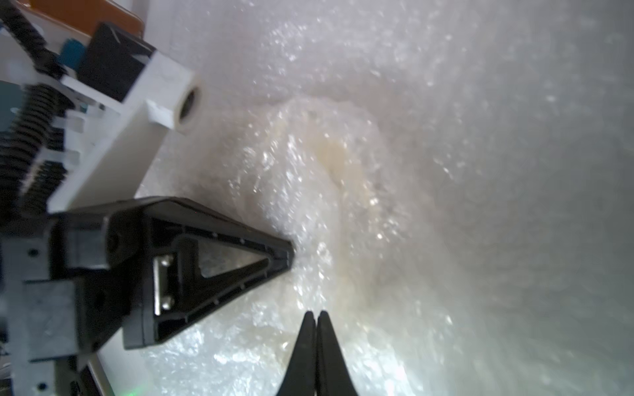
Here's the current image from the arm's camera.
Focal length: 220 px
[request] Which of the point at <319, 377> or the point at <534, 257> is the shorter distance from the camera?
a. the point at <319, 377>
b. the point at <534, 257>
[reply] a. the point at <319, 377>
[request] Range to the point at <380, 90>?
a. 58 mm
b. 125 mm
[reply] b. 125 mm
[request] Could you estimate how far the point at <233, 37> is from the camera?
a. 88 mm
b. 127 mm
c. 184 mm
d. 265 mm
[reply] c. 184 mm
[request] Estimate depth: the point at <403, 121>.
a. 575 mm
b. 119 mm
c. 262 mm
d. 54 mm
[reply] b. 119 mm
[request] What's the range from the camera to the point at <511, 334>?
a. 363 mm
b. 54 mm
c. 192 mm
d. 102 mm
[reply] d. 102 mm
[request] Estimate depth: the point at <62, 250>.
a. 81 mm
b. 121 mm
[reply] a. 81 mm
